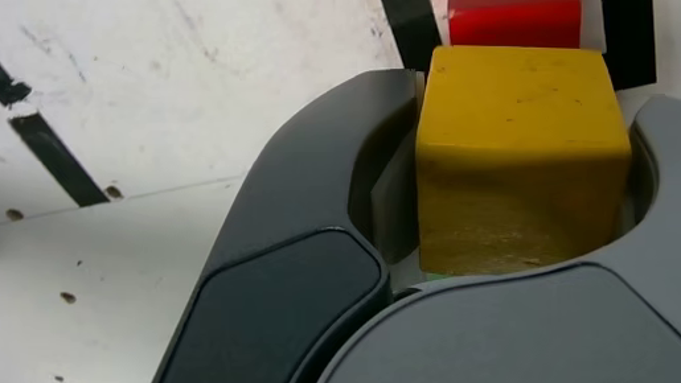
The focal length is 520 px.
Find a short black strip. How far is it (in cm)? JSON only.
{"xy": [33, 130], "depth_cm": 24.4}
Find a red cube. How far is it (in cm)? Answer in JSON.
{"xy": [521, 7], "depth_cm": 15.6}
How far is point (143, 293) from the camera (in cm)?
30.8
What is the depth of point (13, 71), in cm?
22.6
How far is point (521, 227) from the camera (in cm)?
10.5
